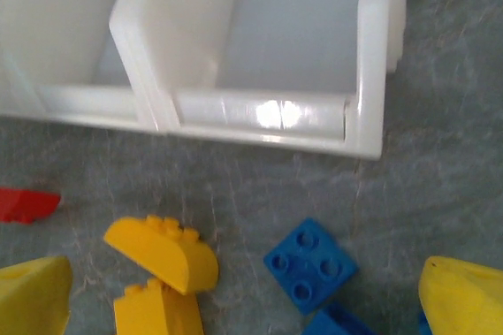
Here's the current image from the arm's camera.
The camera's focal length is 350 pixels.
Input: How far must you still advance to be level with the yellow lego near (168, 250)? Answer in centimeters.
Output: Close to 6.7 cm.
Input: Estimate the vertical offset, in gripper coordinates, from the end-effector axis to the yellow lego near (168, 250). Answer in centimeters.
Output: The gripper should go 5.5 cm down.
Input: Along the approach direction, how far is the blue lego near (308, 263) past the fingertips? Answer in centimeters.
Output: Approx. 5.0 cm.
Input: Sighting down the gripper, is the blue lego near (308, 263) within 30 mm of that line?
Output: no
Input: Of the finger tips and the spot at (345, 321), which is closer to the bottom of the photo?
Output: The spot at (345, 321) is nearer the bottom of the photo than the finger tips.
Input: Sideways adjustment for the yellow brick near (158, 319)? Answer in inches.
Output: That's 1.7 in to the left.
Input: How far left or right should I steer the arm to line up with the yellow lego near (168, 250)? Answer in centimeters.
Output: From here, 4.0 cm to the left.
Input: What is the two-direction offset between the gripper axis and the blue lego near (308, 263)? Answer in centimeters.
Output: Move 2.8 cm to the right and 4.7 cm down.
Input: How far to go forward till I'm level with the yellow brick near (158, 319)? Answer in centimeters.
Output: Estimated 4.6 cm.
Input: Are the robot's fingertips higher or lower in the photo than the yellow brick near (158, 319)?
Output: In the photo, the robot's fingertips appear higher than the yellow brick near (158, 319).
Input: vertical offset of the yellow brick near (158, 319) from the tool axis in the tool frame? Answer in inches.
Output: Go 3.2 in down.
